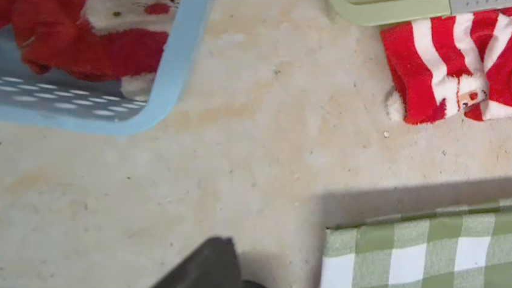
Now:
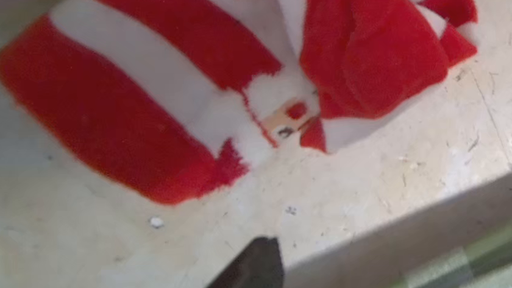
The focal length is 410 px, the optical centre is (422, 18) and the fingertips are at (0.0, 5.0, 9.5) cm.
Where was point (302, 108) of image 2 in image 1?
[476, 95]
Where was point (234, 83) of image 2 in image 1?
[454, 74]
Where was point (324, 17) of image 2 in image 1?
[510, 55]
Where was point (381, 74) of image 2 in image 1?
out of view
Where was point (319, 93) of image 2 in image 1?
[488, 90]
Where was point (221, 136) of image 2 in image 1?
[442, 96]
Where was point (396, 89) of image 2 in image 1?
out of view
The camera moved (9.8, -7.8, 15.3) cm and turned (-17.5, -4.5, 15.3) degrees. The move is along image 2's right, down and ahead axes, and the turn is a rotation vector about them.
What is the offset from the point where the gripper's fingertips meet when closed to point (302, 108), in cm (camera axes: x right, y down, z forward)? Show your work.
Match in image 1: (476, 95)
Lens distortion: small
Without the rotation = (476, 95) rotated by (17.5, 4.5, -15.3) degrees = (511, -51)
Disparity in x = 511 - 302 = 209 px
Pixels from centre = 511 - 422 = 89 px
Depth = (focal length * move right - pixels from centre * move ahead) / disparity = (410 * 9.8 - 89 * 15.3) / 209 = (4018 - 1361.7) / 209 = 2656.3 / 209 = 12.7 cm
Right of the camera: about -3.7 cm
Down from the camera: about 2.6 cm
Offset = (right, down, depth) - fingertips = (-3.7, 2.6, 12.7) - (0.0, 5.0, 9.5) = (-3.7, -2.4, 3.2) cm
Between the fingers? no
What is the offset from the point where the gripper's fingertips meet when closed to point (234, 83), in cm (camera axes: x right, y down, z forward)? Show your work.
Match in image 1: (454, 74)
Lens distortion: small
Without the rotation = (454, 74) rotated by (17.5, 4.5, -15.3) degrees = (484, -66)
Disparity in x = 484 - 234 = 250 px
Pixels from centre = 484 - 422 = 62 px
Depth = (focal length * move right - pixels from centre * move ahead) / disparity = (410 * 9.8 - 62 * 15.3) / 250 = (4018 - 948.6) / 250 = 3069.4 / 250 = 12.3 cm
Right of the camera: about -5.7 cm
Down from the camera: about 1.8 cm
Offset = (right, down, depth) - fingertips = (-5.7, 1.8, 12.3) - (0.0, 5.0, 9.5) = (-5.7, -3.2, 2.8) cm
Between the fingers? no
